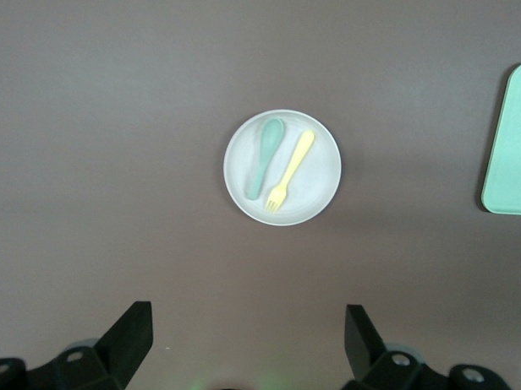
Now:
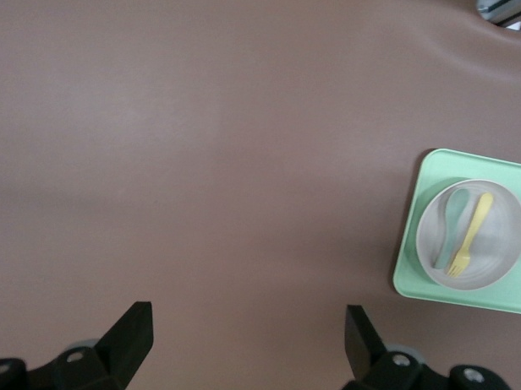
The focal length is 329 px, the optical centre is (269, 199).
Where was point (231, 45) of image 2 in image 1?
out of view
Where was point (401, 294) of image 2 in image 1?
[491, 211]
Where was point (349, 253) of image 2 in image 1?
[436, 176]
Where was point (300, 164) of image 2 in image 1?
[386, 93]
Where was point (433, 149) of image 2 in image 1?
[520, 63]
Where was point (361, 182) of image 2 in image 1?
[446, 106]
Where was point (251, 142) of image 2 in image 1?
[339, 76]
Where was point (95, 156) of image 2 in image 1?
[195, 106]
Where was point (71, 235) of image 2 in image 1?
[179, 182]
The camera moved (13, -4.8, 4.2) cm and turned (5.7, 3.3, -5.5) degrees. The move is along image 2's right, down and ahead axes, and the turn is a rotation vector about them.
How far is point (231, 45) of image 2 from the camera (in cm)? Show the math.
Same point in image 1: out of view, so can't triangulate
Depth by eye ≈ 50.9 cm
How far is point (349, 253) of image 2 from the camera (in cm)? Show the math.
Same point in image 1: (436, 176)
Lens distortion: small
With the camera's turn undone = (436, 176) rotated by (-5.7, -3.3, 5.5) degrees = (413, 224)
Shift in x = 413 - 349 = 64 px
Pixels from centre = 413 - 269 = 144 px
Depth = (focal length × move right - pixels from centre × move ahead) / shift = (329 × 13 - 144 × 4.2) / 64 = (4277 - 604.8) / 64 = 3672.2 / 64 = 57.4 cm
